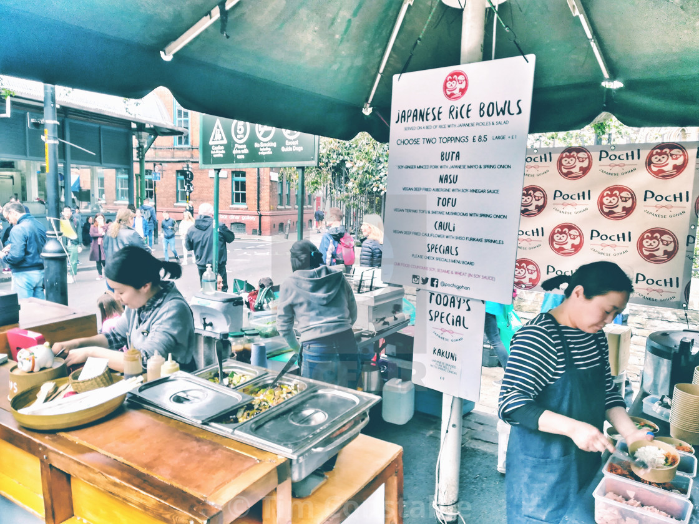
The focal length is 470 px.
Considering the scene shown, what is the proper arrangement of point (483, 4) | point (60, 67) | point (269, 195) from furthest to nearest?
1. point (269, 195)
2. point (483, 4)
3. point (60, 67)

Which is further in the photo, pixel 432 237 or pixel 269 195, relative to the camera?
pixel 269 195

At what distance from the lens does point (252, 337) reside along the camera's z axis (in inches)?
178

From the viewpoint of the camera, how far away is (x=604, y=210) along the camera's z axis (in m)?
3.08

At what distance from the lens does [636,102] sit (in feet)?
8.93

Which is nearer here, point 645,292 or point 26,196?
point 645,292

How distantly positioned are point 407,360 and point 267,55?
11.3 ft

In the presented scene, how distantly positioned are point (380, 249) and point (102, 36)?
201 inches

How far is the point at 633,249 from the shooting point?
302cm

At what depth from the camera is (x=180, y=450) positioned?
177cm

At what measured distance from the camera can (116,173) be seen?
24.0 metres

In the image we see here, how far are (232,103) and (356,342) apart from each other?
2.41 meters

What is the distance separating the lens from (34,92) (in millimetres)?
13656

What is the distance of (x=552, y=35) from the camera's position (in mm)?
2725

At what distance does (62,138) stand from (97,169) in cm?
636

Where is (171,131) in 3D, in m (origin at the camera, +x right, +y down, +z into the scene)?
(-6.49, -4.75, 17.08)

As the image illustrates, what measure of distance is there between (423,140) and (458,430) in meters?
1.75

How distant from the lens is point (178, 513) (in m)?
1.49

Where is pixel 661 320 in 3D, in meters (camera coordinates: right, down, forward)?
(5.79, 1.08, 8.67)

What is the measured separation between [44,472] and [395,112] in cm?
244

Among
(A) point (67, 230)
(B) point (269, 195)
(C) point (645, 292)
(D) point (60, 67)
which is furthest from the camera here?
(B) point (269, 195)

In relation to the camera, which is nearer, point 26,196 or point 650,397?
point 650,397

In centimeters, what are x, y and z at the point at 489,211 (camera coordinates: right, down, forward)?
(73, -26, 242)
